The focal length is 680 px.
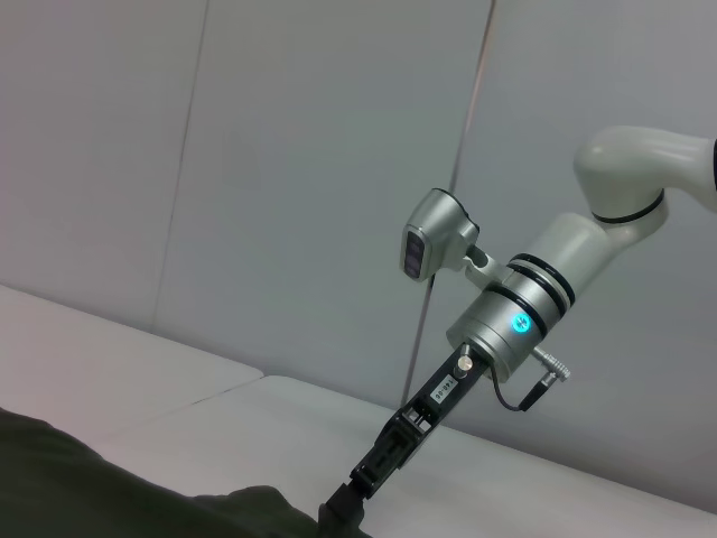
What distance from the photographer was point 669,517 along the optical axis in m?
0.663

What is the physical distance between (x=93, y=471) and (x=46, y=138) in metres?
0.637

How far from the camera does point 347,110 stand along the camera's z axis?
83.7 centimetres

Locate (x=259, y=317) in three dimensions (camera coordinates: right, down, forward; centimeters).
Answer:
(-11.9, 5.8, 88.4)

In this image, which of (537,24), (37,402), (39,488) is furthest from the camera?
(537,24)

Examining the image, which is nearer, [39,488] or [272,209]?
[39,488]

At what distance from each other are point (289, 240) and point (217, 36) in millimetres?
284

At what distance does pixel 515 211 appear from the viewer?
2.509 feet

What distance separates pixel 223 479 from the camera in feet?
1.801

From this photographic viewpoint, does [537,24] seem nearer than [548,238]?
No

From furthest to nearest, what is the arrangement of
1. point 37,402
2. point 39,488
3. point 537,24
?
point 537,24, point 37,402, point 39,488

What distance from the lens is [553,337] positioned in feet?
2.481

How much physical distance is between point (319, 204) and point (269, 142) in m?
0.107

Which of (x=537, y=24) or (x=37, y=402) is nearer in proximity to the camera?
(x=37, y=402)

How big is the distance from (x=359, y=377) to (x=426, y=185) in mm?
247

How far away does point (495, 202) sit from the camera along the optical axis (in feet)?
2.536

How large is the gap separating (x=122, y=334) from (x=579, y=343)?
566 mm

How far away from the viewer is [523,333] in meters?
0.487

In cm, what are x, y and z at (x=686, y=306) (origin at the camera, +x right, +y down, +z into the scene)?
(34.6, 3.5, 71.2)

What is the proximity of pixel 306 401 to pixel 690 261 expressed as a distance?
1.431ft

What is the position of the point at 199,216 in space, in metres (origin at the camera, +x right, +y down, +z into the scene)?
(-0.201, -0.075, 0.912)

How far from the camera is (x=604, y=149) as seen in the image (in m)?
0.488

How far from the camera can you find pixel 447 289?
79.5 cm
